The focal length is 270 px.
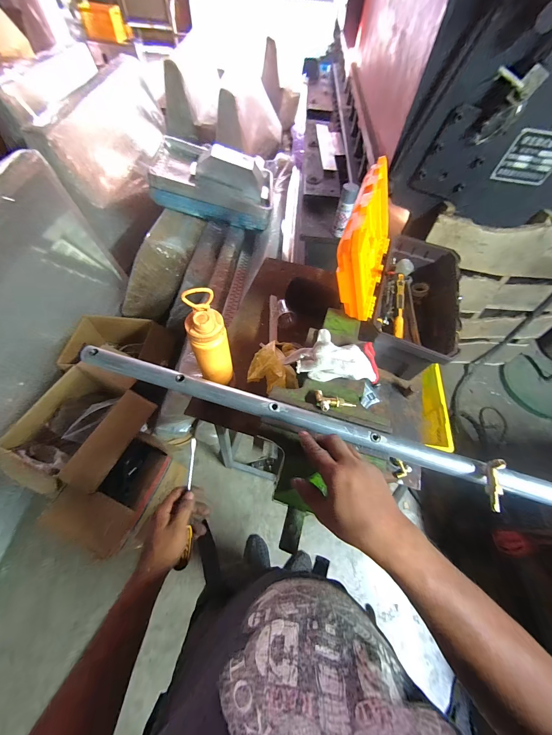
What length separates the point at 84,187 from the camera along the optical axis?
1414 millimetres

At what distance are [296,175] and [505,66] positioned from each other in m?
1.87

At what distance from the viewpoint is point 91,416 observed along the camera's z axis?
3.449 feet

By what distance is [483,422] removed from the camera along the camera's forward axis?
1.57 m

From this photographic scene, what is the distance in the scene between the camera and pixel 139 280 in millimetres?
1334

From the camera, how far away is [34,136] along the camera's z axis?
1.21 m

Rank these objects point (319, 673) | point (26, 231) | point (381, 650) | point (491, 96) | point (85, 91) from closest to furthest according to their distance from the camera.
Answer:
point (319, 673), point (381, 650), point (491, 96), point (26, 231), point (85, 91)

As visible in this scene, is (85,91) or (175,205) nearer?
(175,205)

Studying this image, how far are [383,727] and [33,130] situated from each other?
203.1cm

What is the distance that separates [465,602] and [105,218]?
2029 millimetres

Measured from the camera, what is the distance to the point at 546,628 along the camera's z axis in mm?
1063

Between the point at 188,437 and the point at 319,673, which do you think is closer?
the point at 319,673

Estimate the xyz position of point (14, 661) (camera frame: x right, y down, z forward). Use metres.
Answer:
(-0.828, 0.933, 0.849)

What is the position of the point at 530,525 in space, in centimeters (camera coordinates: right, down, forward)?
(100.0, 62.0, 105.2)

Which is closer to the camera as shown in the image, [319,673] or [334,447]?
[319,673]

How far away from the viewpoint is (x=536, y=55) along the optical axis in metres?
0.68

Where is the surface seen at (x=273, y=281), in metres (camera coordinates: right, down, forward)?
(-0.008, -0.288, 0.899)

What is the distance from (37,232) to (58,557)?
4.444 ft

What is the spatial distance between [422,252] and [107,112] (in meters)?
2.17

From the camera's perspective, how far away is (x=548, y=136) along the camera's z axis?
85.7 centimetres

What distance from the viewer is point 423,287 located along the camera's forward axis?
2.836ft

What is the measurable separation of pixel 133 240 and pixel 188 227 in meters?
0.68

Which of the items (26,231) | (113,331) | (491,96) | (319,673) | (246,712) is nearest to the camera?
(246,712)
